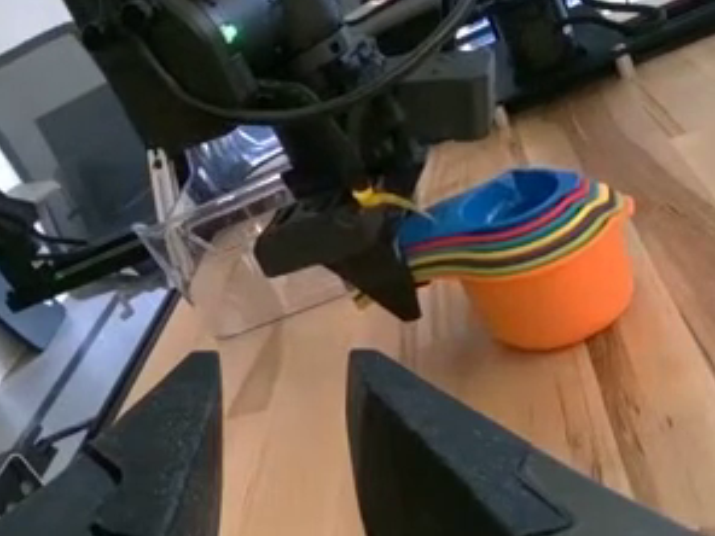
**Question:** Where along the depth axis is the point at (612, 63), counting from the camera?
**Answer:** The depth is 71.8 centimetres.

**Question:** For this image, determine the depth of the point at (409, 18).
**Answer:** That's 108.2 centimetres.

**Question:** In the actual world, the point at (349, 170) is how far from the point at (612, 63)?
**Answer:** approx 42.4 centimetres

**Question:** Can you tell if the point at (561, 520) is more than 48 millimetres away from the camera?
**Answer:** Yes.

